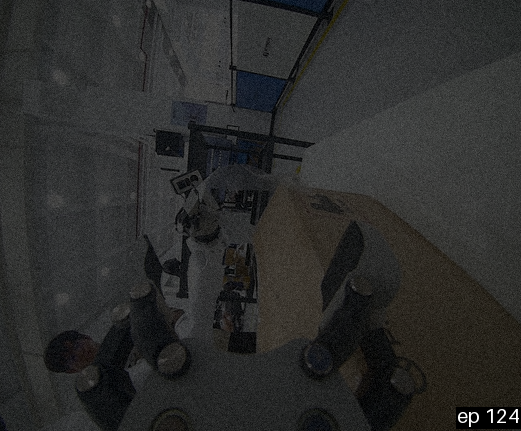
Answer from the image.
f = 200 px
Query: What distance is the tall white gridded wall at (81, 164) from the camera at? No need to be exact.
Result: 3.6 m.
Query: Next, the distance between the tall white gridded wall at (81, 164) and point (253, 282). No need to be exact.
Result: 4.6 m.
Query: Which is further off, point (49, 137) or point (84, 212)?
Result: Point (84, 212).
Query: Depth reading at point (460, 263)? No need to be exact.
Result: 0.2 m.
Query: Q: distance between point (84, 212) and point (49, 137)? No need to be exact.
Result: 1.5 m.
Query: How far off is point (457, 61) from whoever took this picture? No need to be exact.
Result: 0.8 m.
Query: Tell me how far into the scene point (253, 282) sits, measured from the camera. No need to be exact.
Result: 0.9 m.
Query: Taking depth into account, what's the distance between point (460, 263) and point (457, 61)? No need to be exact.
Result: 1.1 m.
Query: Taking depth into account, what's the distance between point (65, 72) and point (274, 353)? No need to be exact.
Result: 4.9 m.
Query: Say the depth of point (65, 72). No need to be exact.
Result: 2.9 m.
